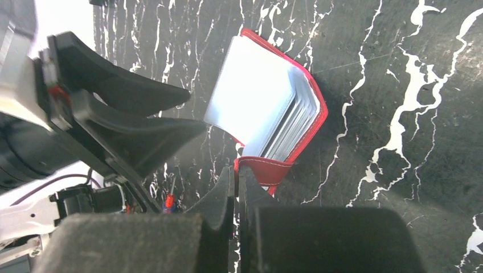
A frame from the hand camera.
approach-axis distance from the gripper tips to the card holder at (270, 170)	8 millimetres
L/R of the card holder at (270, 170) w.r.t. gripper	right
